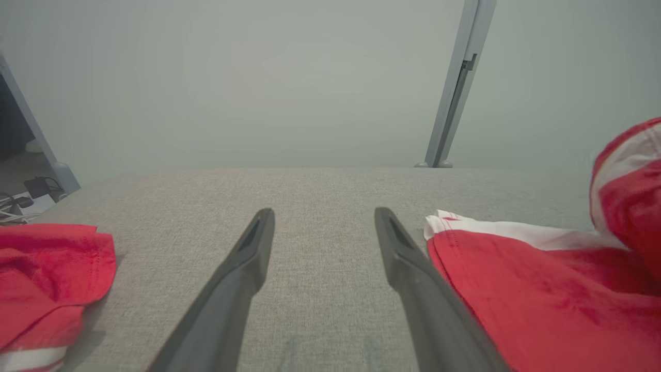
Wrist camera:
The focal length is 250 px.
delta depth pixel x=185, y=195 vs pixel x=80, y=260? -> approximately 11.1 centimeters
Of the two, pixel x=103, y=123 and pixel x=172, y=239, which one is farther back? -> pixel x=103, y=123
Which has more distance from the camera: pixel x=165, y=266 or pixel x=427, y=174? -> pixel x=427, y=174
How far apart, point to point, are pixel x=172, y=239 and pixel x=165, y=266? -> approximately 3.3 centimeters
What's the length of the vector from pixel x=103, y=123 to pixel x=534, y=73? -> approximately 103.1 centimeters
